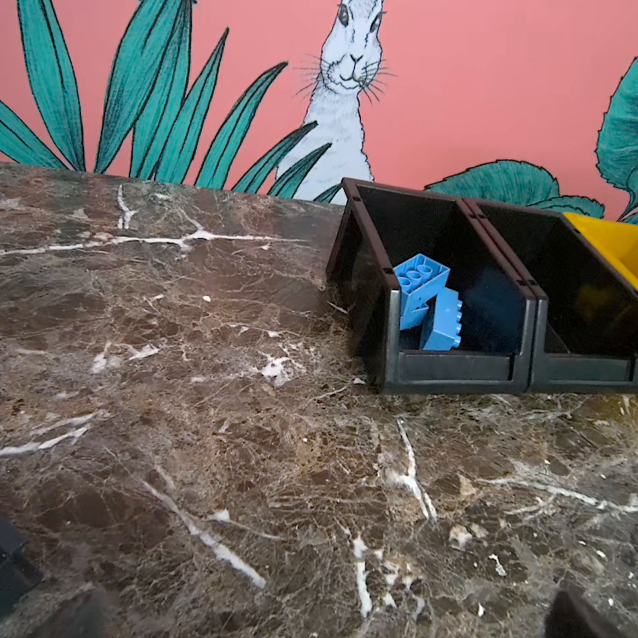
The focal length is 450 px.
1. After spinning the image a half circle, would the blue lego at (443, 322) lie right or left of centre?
Left.
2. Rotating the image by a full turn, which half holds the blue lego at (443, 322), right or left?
Right.
